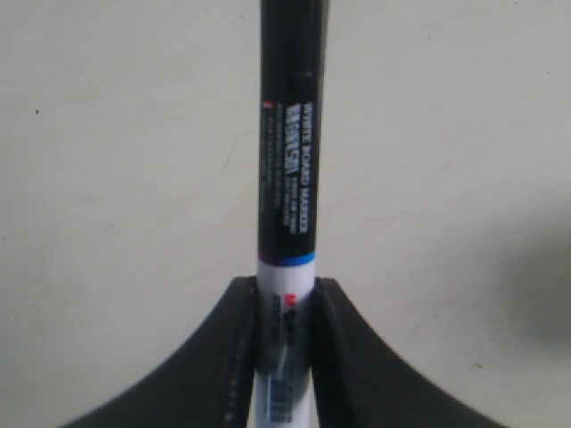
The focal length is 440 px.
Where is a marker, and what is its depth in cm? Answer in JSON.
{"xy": [294, 26], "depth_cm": 8.8}
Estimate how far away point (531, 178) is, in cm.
20.6
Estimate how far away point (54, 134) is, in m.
0.225
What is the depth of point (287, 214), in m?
0.097
